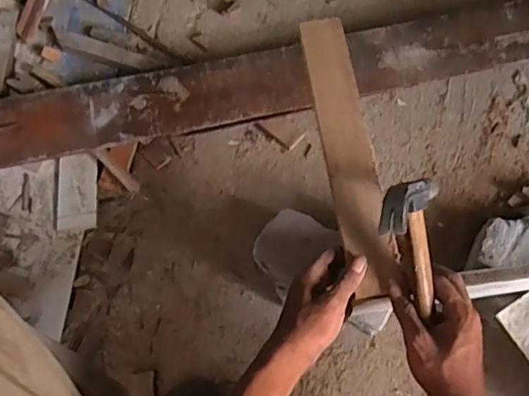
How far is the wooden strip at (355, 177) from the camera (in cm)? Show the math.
Edges: (319, 19), (378, 296)
Real size ≈ 31.6 cm
Size in the image = √((378 − 319)² + (296 − 19)²) = 283 px
Focal length ≈ 520 px
Distance = focal length × real size / size in the image = 520 × 31.6 / 283 = 58.1 cm
